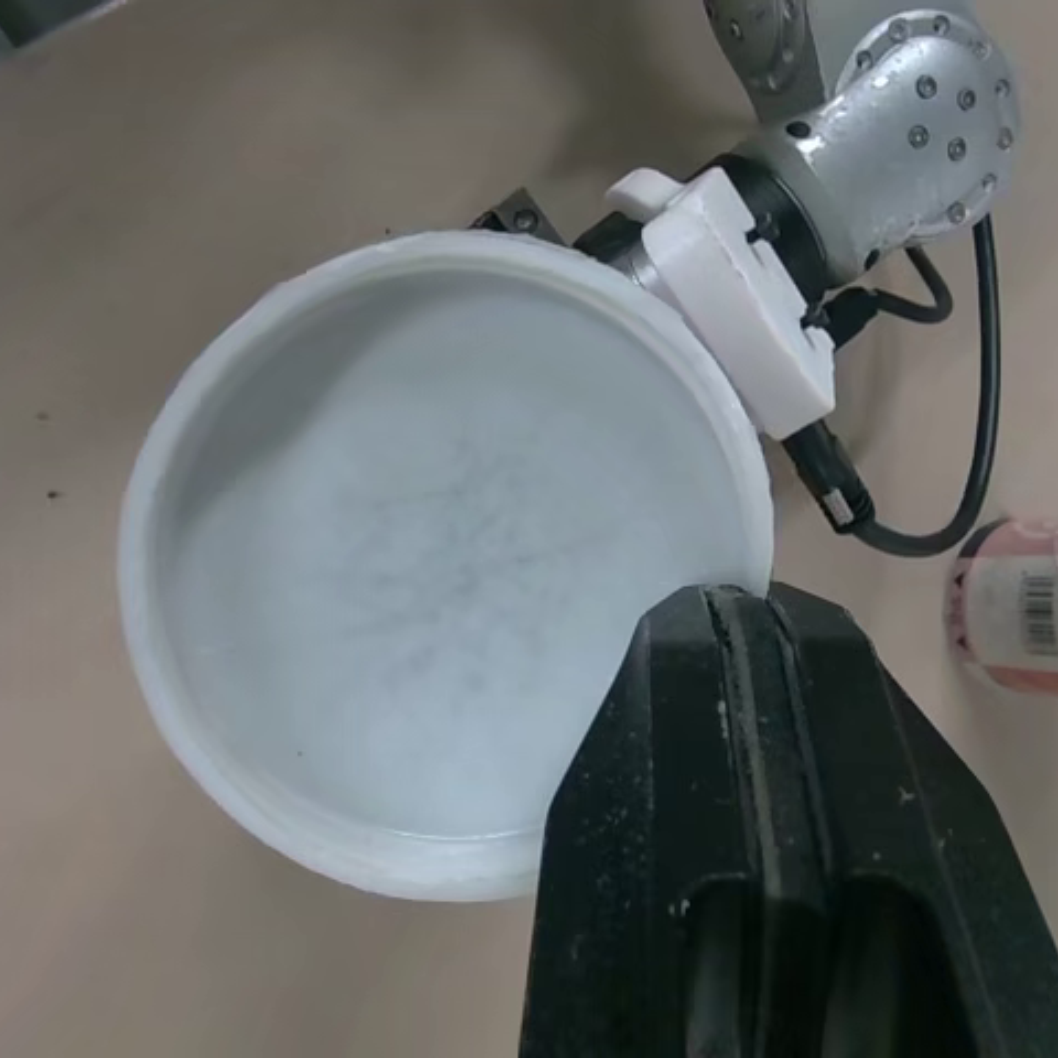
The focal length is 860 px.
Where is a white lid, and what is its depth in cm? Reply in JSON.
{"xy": [417, 497], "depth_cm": 10.6}
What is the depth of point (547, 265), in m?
0.090
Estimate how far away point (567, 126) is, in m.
0.258
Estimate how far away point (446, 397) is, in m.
0.101
